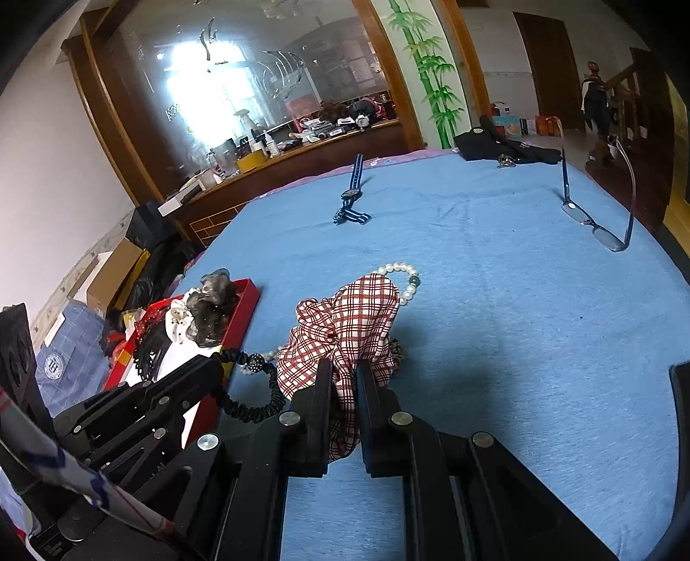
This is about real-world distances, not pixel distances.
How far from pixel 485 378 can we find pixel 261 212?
0.636m

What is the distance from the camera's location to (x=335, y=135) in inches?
28.84

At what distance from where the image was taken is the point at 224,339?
278 mm

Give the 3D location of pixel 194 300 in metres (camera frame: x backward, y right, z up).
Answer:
(-0.267, -0.164, -0.003)

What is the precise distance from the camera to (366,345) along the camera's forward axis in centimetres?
12.0

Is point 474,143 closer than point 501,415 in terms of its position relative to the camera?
No

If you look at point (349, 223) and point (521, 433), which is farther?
point (349, 223)

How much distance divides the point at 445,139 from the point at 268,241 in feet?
2.522

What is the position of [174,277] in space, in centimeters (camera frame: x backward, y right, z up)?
(-108.9, -79.7, 9.7)

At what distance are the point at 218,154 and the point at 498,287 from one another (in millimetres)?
1035

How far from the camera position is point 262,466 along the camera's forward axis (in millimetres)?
56

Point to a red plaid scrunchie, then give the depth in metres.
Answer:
[345,328], 0.122 metres

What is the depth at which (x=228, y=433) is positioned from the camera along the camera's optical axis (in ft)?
0.724

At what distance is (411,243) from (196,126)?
1273mm

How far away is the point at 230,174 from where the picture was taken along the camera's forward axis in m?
0.899

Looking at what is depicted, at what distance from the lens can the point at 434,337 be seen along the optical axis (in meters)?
0.225

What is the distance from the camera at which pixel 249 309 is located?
1.114ft

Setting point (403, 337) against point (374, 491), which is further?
point (403, 337)
